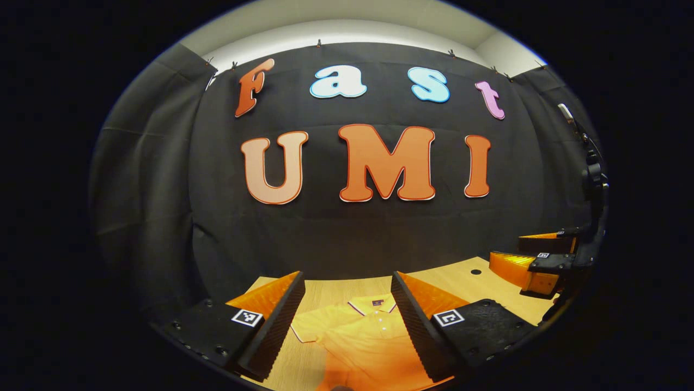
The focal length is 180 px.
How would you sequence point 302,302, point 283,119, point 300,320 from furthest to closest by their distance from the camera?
point 283,119, point 302,302, point 300,320

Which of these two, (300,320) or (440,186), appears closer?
(300,320)

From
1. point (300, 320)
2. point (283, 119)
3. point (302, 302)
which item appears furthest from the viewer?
point (283, 119)

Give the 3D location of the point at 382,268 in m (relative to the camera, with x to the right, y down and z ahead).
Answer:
(0.163, 0.384, 0.732)

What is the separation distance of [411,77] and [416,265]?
1.044 meters

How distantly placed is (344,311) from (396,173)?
24.47 inches

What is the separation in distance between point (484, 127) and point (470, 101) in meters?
0.169

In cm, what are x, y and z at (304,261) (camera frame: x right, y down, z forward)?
(-18.8, 33.1, 70.7)

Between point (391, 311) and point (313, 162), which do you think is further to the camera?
point (313, 162)

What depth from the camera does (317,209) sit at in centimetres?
68.3

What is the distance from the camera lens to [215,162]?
62.2 cm

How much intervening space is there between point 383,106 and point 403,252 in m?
0.738

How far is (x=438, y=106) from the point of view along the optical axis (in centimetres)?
62.5

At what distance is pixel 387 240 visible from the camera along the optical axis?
716 millimetres

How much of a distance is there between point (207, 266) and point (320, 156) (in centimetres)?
77.0

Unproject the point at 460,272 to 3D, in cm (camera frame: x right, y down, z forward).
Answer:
(53.6, 40.9, 61.6)

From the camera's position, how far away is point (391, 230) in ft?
2.332

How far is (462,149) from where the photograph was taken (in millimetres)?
649

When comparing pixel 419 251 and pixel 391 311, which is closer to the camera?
pixel 391 311

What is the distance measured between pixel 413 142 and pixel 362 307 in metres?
0.744

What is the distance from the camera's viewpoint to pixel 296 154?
65.1 cm

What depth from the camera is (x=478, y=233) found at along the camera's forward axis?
0.718 meters

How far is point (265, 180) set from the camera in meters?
0.662
